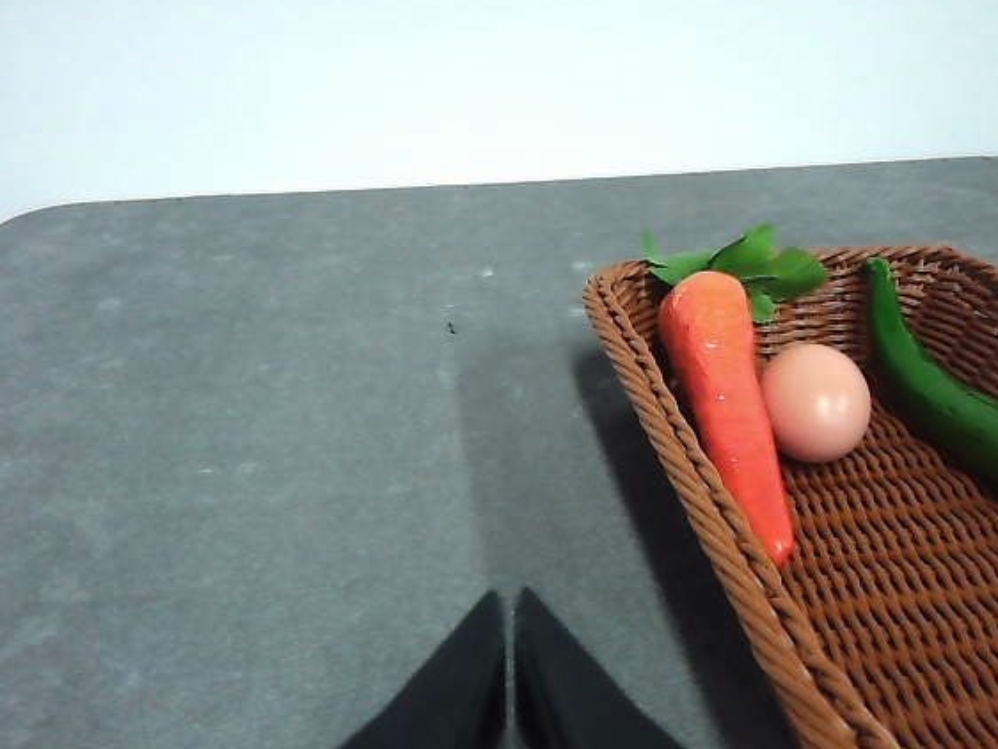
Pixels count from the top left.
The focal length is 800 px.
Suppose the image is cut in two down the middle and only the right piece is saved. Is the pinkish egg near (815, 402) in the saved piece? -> yes
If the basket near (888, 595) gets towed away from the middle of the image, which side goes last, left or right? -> left
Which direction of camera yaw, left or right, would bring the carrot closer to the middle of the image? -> right
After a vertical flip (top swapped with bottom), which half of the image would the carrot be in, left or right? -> right
